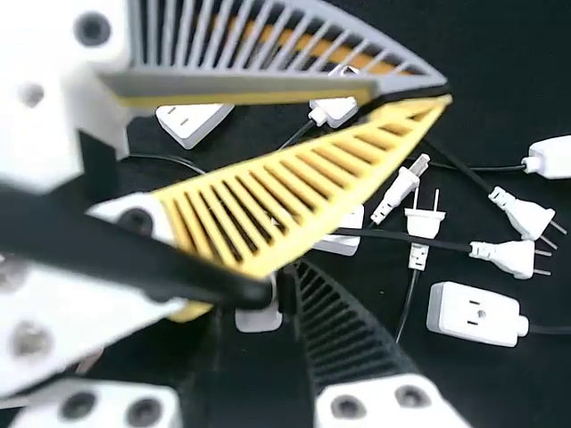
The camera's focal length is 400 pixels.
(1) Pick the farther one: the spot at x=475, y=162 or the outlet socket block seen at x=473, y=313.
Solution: the spot at x=475, y=162
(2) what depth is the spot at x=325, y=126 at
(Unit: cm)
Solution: about 28.5 cm
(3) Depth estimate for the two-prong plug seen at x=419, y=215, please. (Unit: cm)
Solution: about 26.1 cm
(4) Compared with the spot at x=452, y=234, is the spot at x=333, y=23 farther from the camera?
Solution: no
